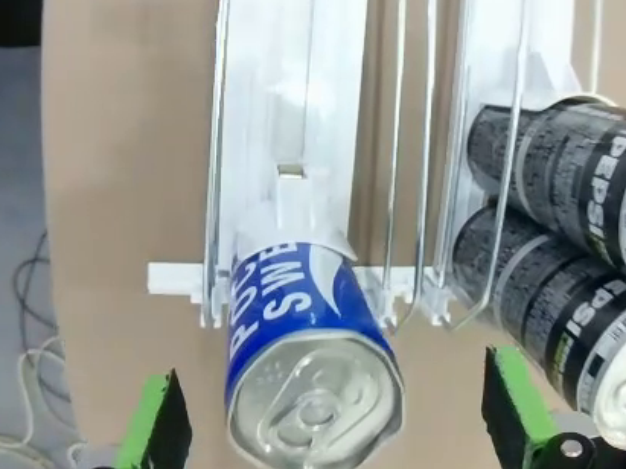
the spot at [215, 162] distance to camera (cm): 26.2
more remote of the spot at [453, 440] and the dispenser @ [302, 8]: spot at [453, 440]
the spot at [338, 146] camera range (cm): 26.7
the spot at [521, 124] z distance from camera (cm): 22.1
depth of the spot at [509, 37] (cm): 26.0
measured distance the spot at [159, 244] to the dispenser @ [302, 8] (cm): 13.8
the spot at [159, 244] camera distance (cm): 27.9
